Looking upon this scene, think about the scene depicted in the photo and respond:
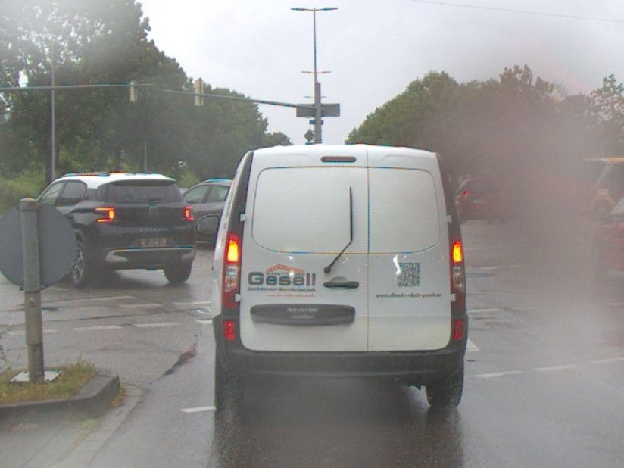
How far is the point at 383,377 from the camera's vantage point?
7.74m

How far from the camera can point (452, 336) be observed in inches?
310

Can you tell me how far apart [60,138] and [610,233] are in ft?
170

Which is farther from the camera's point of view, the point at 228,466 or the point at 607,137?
the point at 607,137

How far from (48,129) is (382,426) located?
62.3 meters

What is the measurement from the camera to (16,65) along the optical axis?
63493 mm

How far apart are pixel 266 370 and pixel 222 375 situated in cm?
28

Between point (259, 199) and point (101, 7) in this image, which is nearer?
point (259, 199)

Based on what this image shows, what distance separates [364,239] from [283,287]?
590mm

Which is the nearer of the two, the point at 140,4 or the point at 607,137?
the point at 140,4

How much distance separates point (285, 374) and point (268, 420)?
298 millimetres

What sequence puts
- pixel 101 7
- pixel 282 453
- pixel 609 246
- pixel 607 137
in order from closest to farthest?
pixel 282 453 → pixel 609 246 → pixel 101 7 → pixel 607 137

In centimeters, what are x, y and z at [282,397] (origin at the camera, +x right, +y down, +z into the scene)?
(-18, 99, 775)

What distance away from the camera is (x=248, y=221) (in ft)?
25.7

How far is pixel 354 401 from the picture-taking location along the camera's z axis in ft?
26.0

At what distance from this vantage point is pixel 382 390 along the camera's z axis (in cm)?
777

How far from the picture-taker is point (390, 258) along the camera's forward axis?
783cm

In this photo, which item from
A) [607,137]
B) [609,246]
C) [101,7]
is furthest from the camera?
[607,137]

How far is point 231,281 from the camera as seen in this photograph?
7.74 meters

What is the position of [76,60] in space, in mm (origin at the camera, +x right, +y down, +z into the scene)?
(-13865, -9728, 72396)

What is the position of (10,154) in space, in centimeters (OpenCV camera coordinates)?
(-1618, -412, 6640)

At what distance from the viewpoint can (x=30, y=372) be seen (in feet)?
29.2

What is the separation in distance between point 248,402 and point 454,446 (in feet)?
4.35
